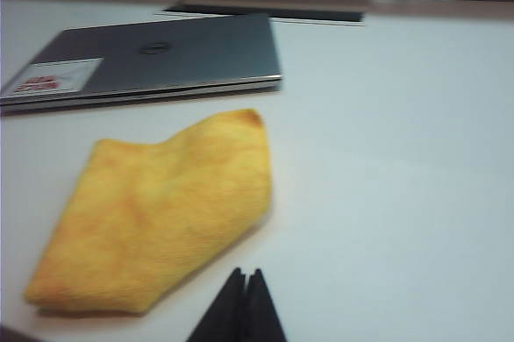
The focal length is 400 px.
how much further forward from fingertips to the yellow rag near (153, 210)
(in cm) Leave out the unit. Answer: 13.6
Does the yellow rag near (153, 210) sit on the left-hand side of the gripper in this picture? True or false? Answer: true
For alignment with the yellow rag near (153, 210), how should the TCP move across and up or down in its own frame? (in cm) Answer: left 8.3; down 10.3
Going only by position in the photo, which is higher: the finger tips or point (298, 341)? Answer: the finger tips
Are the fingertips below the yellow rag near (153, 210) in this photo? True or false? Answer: true
